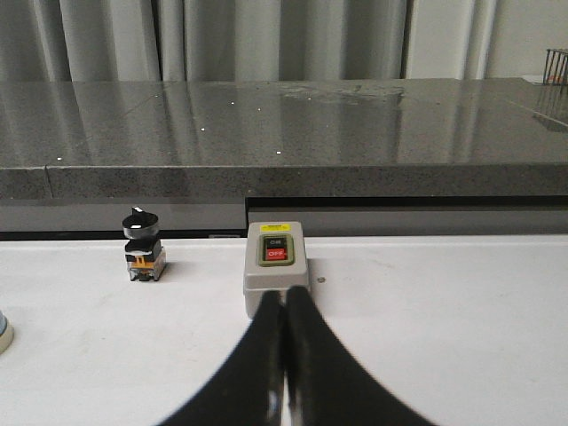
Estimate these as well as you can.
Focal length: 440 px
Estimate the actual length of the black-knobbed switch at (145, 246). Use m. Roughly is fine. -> 0.07
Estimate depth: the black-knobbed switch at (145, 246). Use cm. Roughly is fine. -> 44
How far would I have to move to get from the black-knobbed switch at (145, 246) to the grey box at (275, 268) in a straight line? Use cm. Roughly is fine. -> 14
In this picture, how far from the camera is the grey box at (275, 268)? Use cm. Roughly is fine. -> 39
